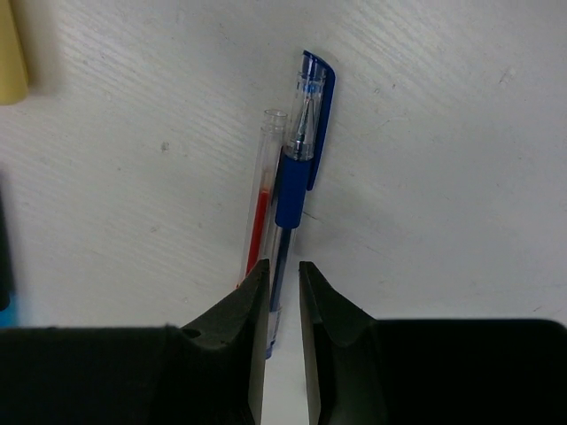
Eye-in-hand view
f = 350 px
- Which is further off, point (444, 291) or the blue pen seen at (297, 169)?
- Point (444, 291).
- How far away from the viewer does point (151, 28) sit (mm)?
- Approx. 114 millimetres.
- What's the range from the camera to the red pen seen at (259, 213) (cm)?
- Approx. 14.7 centimetres.
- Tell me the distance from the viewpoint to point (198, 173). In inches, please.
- Approx. 5.5 inches.
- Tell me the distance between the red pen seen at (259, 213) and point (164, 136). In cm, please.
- Approx. 4.8 centimetres.
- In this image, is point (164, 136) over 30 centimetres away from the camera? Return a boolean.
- False
